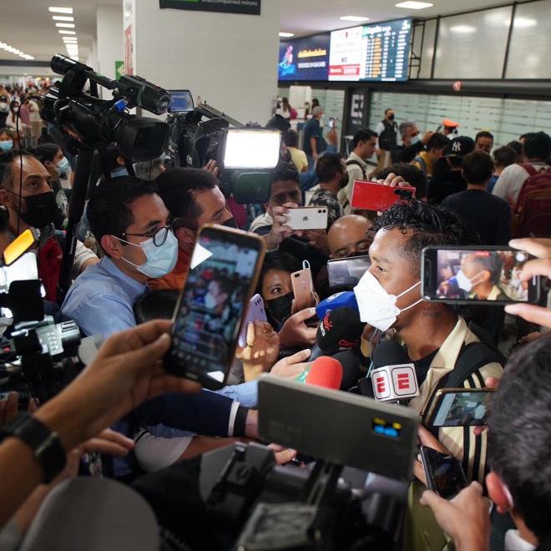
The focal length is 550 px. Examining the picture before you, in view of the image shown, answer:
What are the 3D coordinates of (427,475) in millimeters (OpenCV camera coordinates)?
(309, 406, 1107)

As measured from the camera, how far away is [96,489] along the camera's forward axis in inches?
25.5

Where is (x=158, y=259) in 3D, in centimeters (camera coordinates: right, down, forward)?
(-45, -6, 210)

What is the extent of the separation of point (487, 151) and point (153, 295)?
5.12 meters

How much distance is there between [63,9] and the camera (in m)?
8.62

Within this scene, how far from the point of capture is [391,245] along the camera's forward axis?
5.54ft

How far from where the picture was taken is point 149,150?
6.73 ft

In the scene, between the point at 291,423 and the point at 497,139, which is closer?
the point at 291,423

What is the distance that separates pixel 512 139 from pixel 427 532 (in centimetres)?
668

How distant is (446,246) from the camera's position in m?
1.24

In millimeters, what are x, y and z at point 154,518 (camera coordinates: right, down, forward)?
(-142, 284, 639)

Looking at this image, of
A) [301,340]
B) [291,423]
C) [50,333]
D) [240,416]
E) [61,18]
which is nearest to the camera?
[291,423]

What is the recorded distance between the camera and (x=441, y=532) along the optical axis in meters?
1.22

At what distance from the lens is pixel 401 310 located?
167 cm

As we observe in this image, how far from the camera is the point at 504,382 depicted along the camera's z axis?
35.0 inches

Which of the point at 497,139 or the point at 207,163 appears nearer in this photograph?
the point at 207,163

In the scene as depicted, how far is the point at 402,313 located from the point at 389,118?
23.4ft

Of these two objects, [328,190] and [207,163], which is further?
[328,190]

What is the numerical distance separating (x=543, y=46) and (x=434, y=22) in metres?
2.30

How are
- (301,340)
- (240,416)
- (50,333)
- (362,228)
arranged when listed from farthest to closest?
(362,228) > (301,340) > (240,416) > (50,333)

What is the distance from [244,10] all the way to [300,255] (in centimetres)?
224

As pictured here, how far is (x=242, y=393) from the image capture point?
5.43 feet

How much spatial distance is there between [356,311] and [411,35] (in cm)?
800
